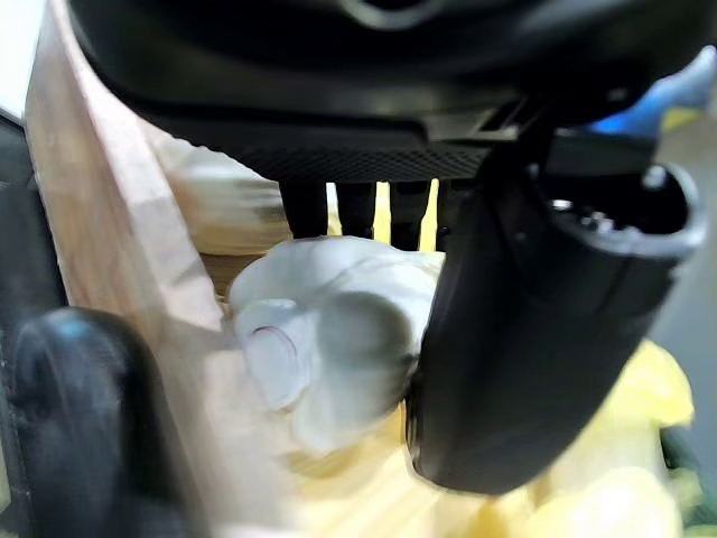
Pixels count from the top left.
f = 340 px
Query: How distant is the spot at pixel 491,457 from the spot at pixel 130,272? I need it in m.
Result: Roughly 0.114 m.
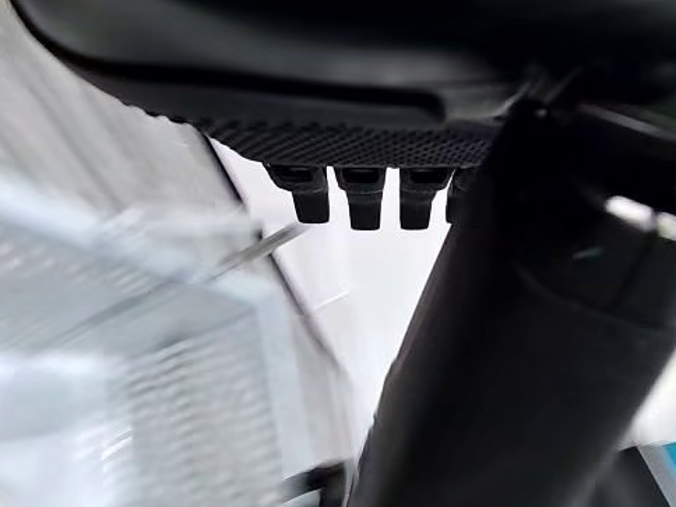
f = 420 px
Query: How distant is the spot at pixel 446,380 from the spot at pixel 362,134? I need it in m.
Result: Roughly 0.044 m.
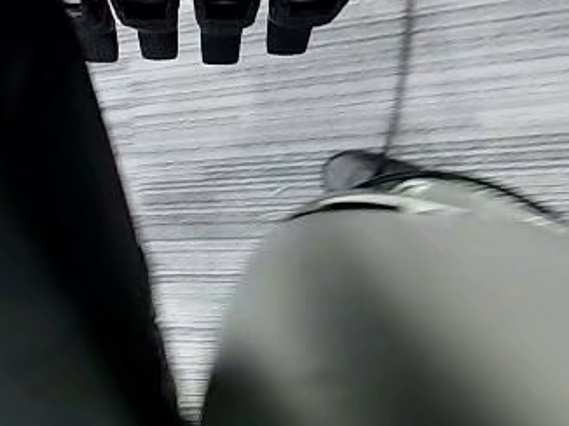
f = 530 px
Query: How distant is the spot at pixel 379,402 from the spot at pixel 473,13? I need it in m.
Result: Roughly 0.616 m.
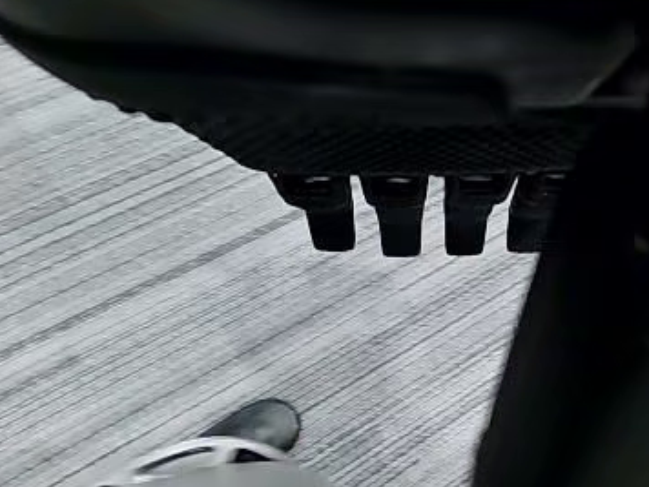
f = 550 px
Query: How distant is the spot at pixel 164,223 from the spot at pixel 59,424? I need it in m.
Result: Roughly 0.216 m.
